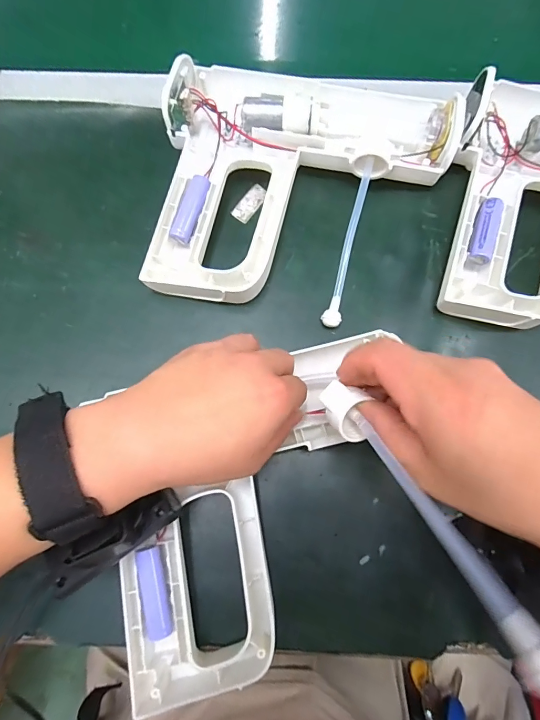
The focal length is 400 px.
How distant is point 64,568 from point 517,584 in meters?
0.216

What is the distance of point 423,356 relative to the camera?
16.9 centimetres

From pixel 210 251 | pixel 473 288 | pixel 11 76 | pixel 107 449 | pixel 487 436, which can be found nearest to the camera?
pixel 487 436

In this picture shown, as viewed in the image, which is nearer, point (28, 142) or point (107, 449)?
point (107, 449)

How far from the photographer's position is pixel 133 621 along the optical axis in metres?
0.234

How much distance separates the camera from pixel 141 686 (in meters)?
0.229

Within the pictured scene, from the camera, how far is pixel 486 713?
382 mm

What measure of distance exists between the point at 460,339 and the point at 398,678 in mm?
317

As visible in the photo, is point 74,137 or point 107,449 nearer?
point 107,449

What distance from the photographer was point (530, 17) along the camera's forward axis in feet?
3.515

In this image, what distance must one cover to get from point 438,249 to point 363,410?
16.7 cm

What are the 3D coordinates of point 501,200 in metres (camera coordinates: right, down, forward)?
(0.166, -0.114, 0.284)

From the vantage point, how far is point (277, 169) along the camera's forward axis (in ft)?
0.964

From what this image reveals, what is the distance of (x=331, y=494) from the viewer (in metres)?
0.274

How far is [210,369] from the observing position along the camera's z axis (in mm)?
206

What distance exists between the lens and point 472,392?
0.155 meters

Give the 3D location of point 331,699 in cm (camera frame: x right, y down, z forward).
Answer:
(4.9, 26.7, 31.1)

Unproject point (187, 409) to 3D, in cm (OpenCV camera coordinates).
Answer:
(-4.0, 2.4, 19.3)

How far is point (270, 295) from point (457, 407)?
0.181 m

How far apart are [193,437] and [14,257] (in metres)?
0.238

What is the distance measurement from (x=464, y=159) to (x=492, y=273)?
0.297ft

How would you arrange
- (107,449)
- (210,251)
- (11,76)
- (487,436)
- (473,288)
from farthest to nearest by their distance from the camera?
(11,76) → (210,251) → (473,288) → (107,449) → (487,436)
